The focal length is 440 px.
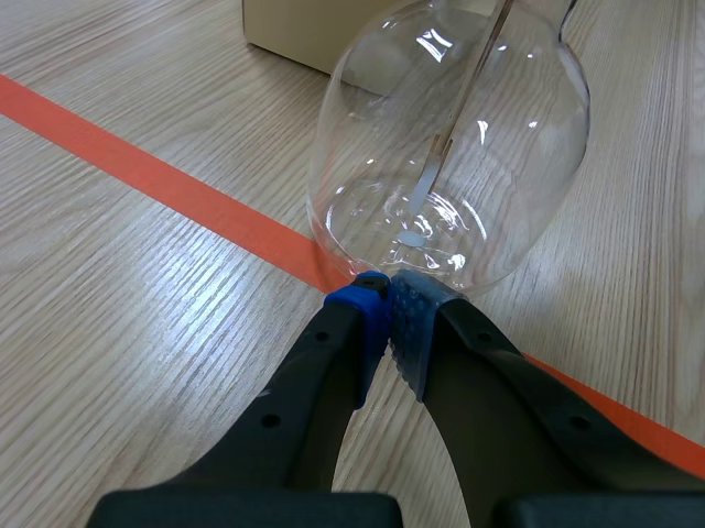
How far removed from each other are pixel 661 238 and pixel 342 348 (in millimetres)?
214

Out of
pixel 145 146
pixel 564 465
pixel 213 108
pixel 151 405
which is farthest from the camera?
pixel 213 108

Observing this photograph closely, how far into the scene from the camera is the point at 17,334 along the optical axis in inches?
5.70

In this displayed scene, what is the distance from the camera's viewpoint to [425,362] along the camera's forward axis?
0.347ft

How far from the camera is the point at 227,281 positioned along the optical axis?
0.169m

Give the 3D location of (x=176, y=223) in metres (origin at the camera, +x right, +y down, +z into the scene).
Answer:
(-0.075, -0.020, 0.180)

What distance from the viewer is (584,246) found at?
0.690 ft

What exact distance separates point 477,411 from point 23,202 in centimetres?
18.9

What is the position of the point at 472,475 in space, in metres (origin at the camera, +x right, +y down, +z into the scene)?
(0.024, 0.043, 0.090)

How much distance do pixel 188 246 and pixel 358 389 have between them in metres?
0.103

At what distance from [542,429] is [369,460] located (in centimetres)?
8.7

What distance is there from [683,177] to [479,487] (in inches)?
10.31

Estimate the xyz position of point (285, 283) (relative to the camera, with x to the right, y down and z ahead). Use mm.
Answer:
(-28, 4, 172)

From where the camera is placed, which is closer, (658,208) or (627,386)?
(627,386)

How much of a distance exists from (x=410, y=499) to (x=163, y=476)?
7.6cm

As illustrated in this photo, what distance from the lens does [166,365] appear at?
0.483 ft

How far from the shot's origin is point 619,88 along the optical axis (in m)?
0.305

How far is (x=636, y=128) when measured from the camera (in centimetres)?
27.9

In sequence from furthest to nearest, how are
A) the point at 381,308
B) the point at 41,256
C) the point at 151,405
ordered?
the point at 41,256 > the point at 151,405 > the point at 381,308

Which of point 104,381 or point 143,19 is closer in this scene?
point 104,381

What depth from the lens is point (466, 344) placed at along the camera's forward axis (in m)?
0.087

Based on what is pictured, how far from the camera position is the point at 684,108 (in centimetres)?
30.5
